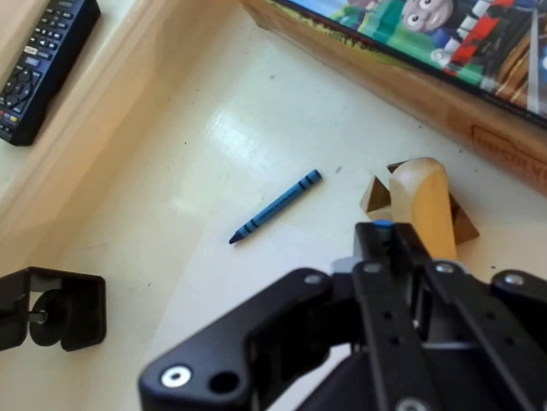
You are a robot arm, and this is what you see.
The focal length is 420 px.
Prompt: how far apart the point at 361,163 and the top box at 486,49
No need to be exact.
Response: ~11 cm

Prompt: Determine whether the top box at 486,49 is located at a distance greater than 40 cm from the camera.
Response: nope

Prompt: Depth reading at the point at 185,49? No need to be exact.
Response: ~41 cm

Prompt: Less than 50 cm between the lens and the point at 86,81?
Response: yep

Prompt: does the point at 21,228 sit further than 19 cm away from the lens
Response: yep

Prompt: i need the depth for the point at 89,33
No need to be exact.
Response: ~35 cm

Prompt: When you look at this picture and think about how far things are from the camera, which would you say is nearer, the point at 427,177 or the point at 181,150?
Response: the point at 427,177

